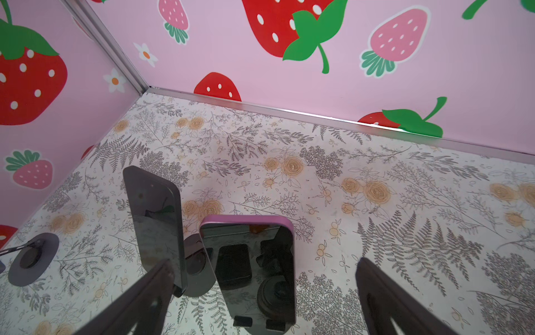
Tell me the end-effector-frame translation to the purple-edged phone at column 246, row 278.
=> Left: 1.4cm, down: 6.8cm, forward: 4.1cm
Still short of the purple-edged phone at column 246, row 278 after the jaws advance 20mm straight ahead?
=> Yep
